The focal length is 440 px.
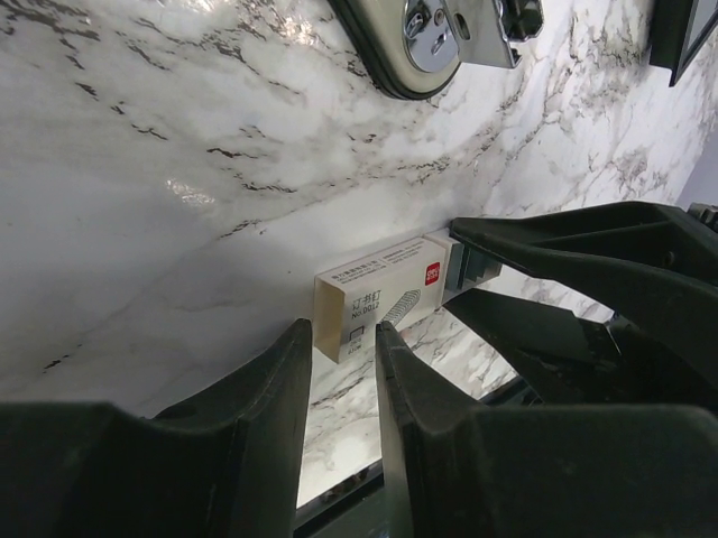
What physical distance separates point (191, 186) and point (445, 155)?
0.104 metres

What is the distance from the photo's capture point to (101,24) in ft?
0.256

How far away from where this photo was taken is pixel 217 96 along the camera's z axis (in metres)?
0.098

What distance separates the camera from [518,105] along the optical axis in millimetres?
196

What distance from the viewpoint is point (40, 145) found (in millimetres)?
79

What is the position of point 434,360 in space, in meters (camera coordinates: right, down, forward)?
(0.042, 0.049, 0.252)

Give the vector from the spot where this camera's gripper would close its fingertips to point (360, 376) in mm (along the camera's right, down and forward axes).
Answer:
(6, 27, 50)

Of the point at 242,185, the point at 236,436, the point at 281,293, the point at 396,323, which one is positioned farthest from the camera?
the point at 396,323

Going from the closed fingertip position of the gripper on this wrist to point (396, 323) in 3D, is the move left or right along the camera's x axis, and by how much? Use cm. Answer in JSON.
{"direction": "right", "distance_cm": 1.9}

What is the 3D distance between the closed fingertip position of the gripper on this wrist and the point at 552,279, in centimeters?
7.6

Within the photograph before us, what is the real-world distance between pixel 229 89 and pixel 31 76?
0.123 feet

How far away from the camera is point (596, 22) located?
215 millimetres

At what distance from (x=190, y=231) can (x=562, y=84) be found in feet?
0.651

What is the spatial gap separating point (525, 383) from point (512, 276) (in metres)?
0.185

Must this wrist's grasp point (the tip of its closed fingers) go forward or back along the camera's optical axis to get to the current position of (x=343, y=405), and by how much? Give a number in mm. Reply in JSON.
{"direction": "forward", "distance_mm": 51}

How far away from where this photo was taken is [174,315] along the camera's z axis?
115 millimetres

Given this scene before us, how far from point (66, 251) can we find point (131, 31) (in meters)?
0.045

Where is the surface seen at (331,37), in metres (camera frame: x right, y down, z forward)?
(-0.008, -0.061, 0.113)

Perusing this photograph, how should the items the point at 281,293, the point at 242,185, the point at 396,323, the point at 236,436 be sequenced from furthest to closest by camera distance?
the point at 396,323 > the point at 281,293 > the point at 242,185 > the point at 236,436

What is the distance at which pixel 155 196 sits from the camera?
98 mm

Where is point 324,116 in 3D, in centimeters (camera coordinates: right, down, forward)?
(-1.0, -4.4, 12.2)

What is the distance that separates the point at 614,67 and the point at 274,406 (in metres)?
0.280

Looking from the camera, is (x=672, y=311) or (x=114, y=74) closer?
(x=114, y=74)

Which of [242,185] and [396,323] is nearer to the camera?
[242,185]

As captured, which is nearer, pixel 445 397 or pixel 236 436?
pixel 236 436

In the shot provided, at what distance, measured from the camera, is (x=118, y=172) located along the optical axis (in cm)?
9.0

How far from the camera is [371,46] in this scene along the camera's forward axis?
0.116m
